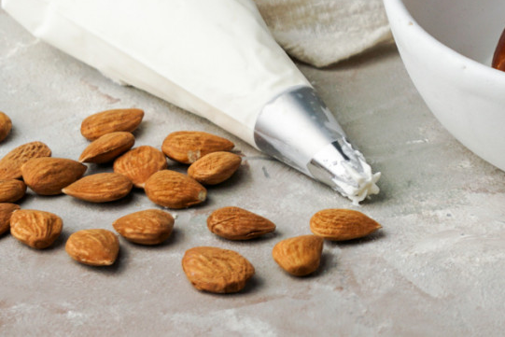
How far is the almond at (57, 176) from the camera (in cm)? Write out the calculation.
Opposite edges: (20, 170), (85, 170)
Real span ≈ 2.4 cm
Span in the image = 85 − 20 = 65 px
Focal length ≈ 2620 px
Distance from the camera = focal length × real span / span in the image = 2620 × 2.4 / 65 = 96.7 cm
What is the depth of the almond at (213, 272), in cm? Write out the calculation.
Opposite edges: (181, 261), (254, 273)
Real span ≈ 2.6 cm
Span in the image = √((254 − 181)² + (273 − 261)²) = 74 px
Distance from the camera = focal length × real span / span in the image = 2620 × 2.6 / 74 = 92.1 cm
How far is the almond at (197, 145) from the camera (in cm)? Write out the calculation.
Opposite edges: (161, 147), (234, 147)
Real span ≈ 2.7 cm
Span in the image = 234 − 161 = 73 px
Distance from the camera = focal length × real span / span in the image = 2620 × 2.7 / 73 = 96.9 cm
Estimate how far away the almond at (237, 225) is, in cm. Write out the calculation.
Opposite edges: (207, 218), (273, 231)
Real span ≈ 2.4 cm
Span in the image = √((273 − 207)² + (231 − 218)²) = 67 px
Distance from the camera = focal length × real span / span in the image = 2620 × 2.4 / 67 = 93.9 cm
